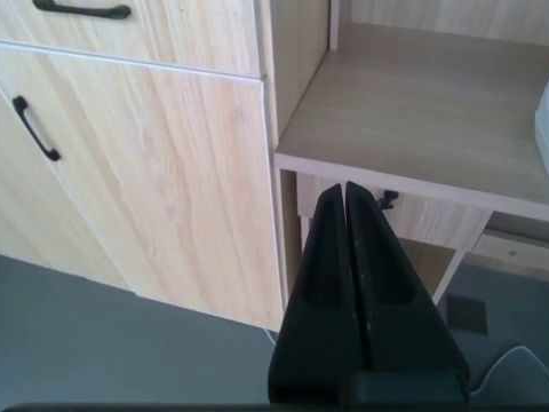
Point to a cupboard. 112,172
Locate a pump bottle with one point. I don't see the pump bottle anywhere in the frame.
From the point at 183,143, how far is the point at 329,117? 0.226 meters
